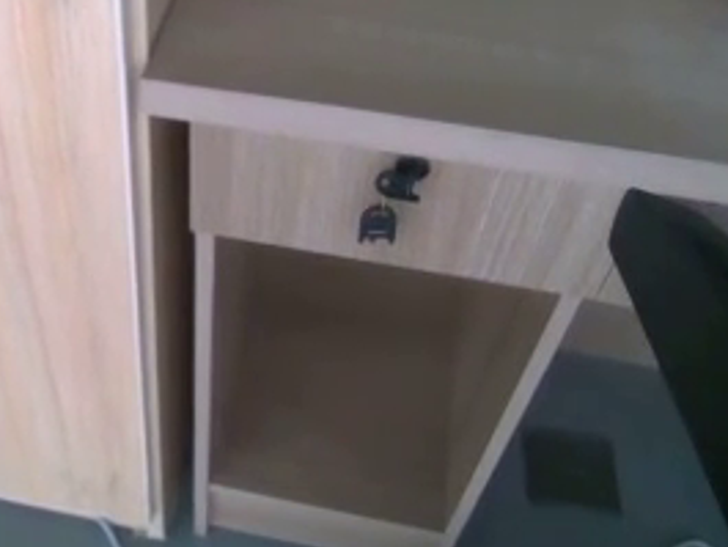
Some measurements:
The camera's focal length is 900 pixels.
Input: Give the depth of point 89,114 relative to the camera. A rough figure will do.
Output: It's about 56 centimetres away.
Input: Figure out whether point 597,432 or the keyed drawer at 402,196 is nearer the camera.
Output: The keyed drawer at 402,196 is nearer.
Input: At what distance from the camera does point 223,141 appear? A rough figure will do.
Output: I'd say 59 centimetres.
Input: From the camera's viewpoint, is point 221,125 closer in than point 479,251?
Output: yes
